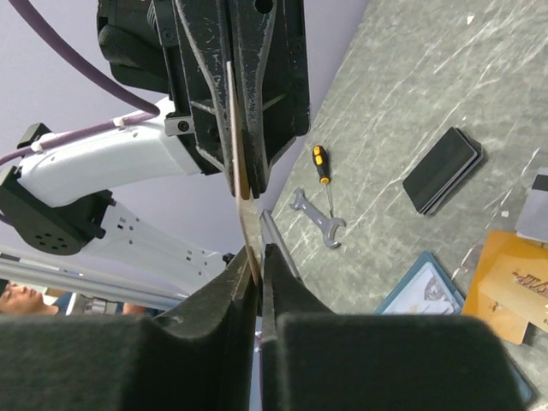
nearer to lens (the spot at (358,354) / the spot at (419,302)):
The spot at (358,354).
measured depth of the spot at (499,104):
14.3 in.
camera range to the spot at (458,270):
13.8 in.
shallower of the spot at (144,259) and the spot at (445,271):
The spot at (445,271).
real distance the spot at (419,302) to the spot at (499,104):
8.4 in.
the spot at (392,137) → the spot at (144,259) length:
14.7 in.
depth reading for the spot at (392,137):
20.2 in.
